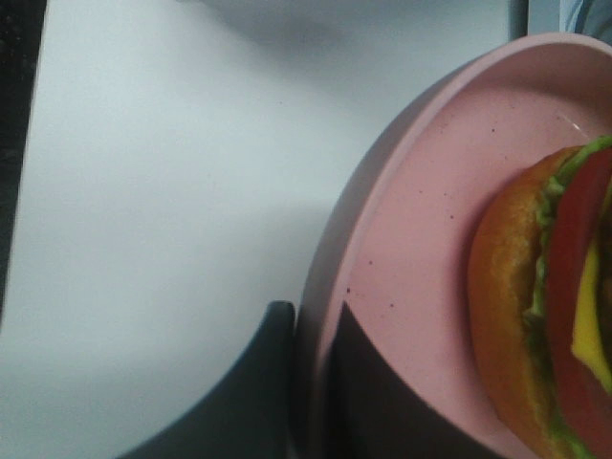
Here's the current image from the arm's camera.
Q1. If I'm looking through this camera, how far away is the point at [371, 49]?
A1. I'd say 13.1 in.

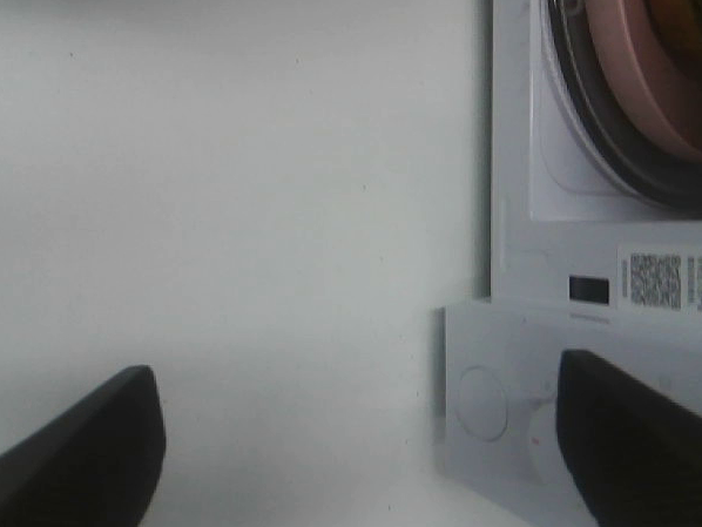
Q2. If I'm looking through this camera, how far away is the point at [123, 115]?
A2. I'd say 9.6 in.

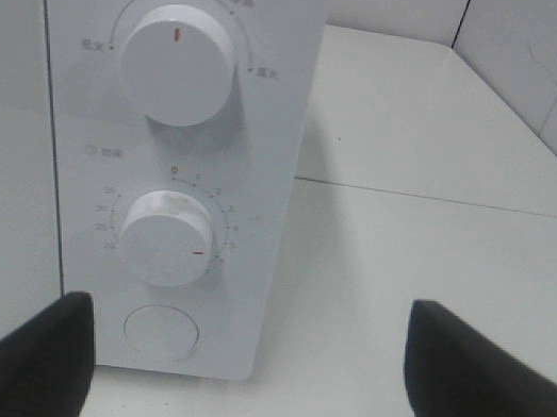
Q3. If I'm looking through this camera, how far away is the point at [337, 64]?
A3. I'd say 31.8 in.

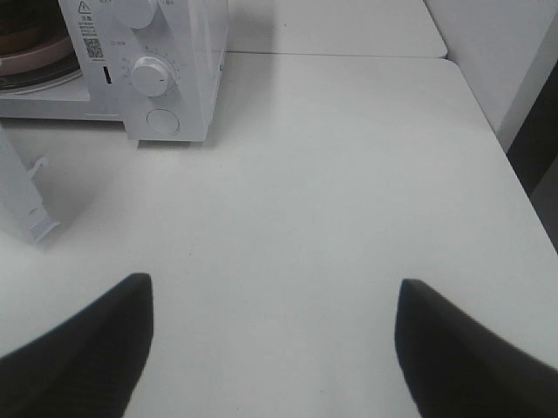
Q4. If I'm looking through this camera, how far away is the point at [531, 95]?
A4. I'd say 20.8 in.

